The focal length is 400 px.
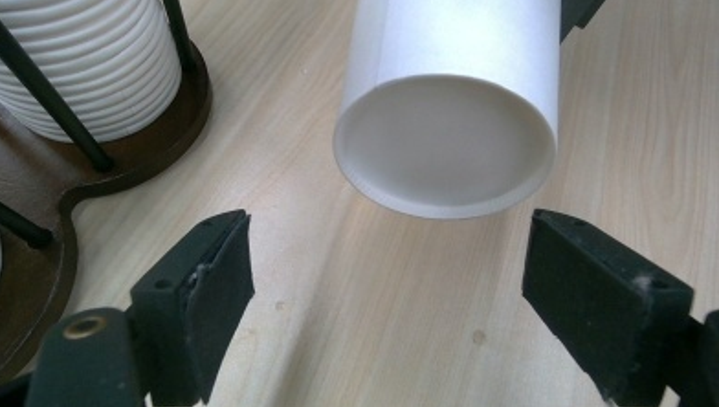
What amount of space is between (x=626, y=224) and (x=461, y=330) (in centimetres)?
10.8

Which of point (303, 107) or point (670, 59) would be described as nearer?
point (303, 107)

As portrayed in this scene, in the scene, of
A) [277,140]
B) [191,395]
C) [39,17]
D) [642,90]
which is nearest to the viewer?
[191,395]

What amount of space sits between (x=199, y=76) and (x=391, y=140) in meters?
0.140

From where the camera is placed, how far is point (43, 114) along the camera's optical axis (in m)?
0.153

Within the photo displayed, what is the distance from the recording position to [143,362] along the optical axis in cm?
6.6

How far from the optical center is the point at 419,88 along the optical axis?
8.6 cm

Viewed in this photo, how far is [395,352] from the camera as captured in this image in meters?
0.161

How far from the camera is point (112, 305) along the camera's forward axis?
15.4cm

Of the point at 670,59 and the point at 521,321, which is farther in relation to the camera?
the point at 670,59

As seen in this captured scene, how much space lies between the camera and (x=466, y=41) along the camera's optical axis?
0.270 ft

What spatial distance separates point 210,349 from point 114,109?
131 millimetres

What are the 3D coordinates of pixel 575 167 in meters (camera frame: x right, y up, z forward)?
(0.116, 0.019, 0.218)

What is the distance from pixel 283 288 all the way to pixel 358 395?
52 millimetres

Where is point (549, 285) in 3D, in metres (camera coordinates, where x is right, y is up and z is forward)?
(0.042, -0.018, 0.089)

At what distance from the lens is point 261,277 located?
167 millimetres

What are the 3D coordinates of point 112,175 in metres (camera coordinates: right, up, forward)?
(-0.106, 0.012, 0.167)

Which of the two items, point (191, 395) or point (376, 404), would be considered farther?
point (376, 404)

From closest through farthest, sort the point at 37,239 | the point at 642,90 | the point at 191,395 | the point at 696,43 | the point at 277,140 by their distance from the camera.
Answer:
1. the point at 191,395
2. the point at 37,239
3. the point at 277,140
4. the point at 642,90
5. the point at 696,43

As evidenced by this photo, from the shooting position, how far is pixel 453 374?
6.32 inches

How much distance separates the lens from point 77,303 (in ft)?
0.498

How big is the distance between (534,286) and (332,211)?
4.20 inches

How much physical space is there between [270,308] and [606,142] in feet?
0.672
